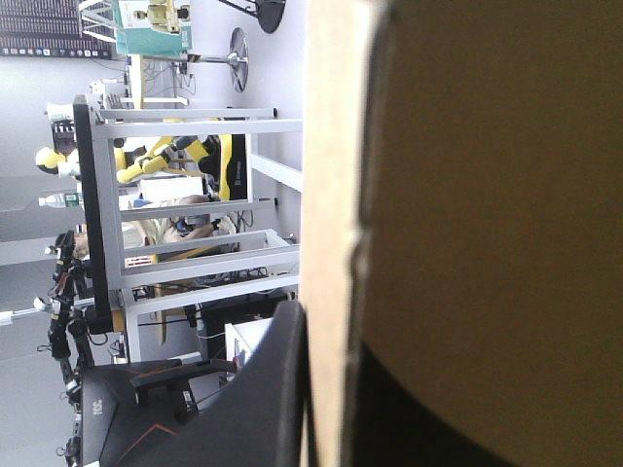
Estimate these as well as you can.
<question>If I'm looking through this camera, how far away is pixel <64, 324>?</question>
<answer>about 5.7ft</answer>
<question>Camera distance of pixel <353, 363>?</question>
<answer>about 0.3ft</answer>
<question>Let me know the depth of pixel <285, 242>.</question>
<answer>about 8.0ft</answer>
<question>depth of pixel <36, 265> relative to pixel <270, 394>, how much more</question>
<answer>about 14.7ft</answer>
